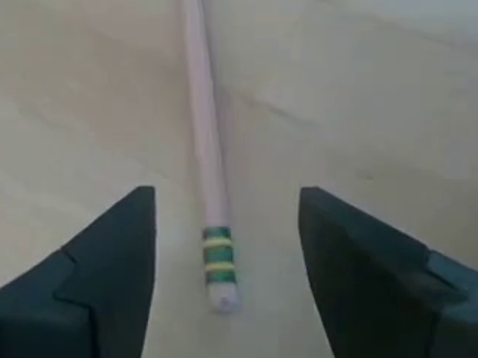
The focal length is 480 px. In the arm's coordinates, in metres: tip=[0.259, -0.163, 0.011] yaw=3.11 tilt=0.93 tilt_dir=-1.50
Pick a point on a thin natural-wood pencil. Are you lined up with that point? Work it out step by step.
Thin natural-wood pencil: at (196, 93)
Where the gripper would land, going straight down: (232, 251)
Offset right in the image ≈ -0.010 m
Offset up in the image ≈ 0.053 m
Image right, in the arm's axes = (cos(yaw), sin(yaw)) = (cos(3.11), sin(3.11)) = (-1.000, 0.032)
Image up, in the arm's axes = (-sin(yaw), cos(yaw)) = (-0.032, -1.000)
Move = offset right × image right + offset up × image up = -0.010 × (-1.000, 0.032) + 0.053 × (-0.032, -1.000) = (0.008, -0.053) m
New position = tip + move = (0.259, -0.163) + (0.008, -0.053) = (0.267, -0.216) m
Distance to move = √(0.008² + (-0.053)²) = 0.054 m
Lined up (within 0.02 m)? 0.054 ≥ 0.02, so no
